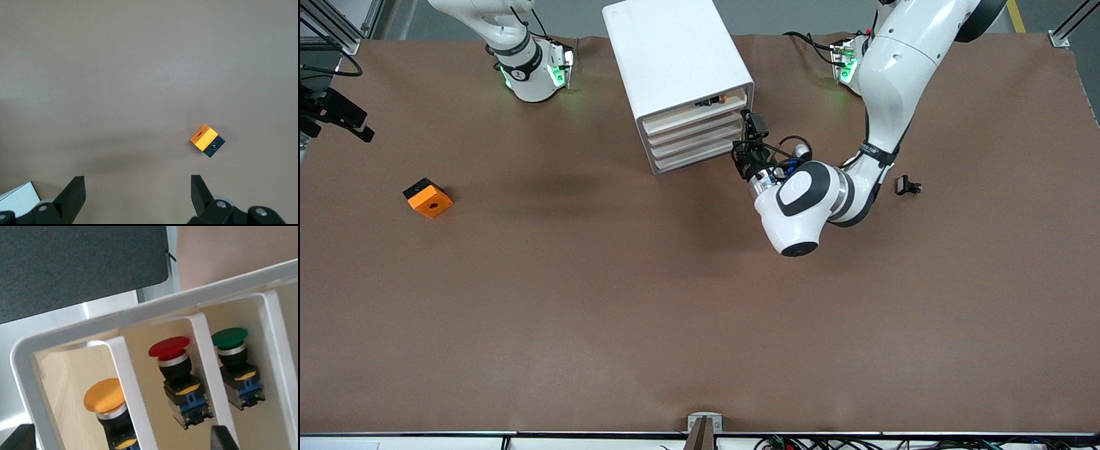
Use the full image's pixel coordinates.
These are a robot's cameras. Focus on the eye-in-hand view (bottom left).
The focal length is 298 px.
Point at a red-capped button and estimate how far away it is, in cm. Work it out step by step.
Pixel: (171, 347)
Opposite edges: (166, 338), (173, 357)
Span in pixels = √((173 − 166)² + (357 − 338)²) = 20 px
True span ≈ 1.8 cm
Distance from the camera = focal length × true span / span in pixels = 298 × 1.8 / 20 = 26.8 cm
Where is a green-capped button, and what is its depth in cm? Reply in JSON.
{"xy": [229, 336], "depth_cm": 29.8}
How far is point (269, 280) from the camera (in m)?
0.236
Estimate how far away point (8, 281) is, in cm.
245.4
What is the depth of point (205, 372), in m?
0.234
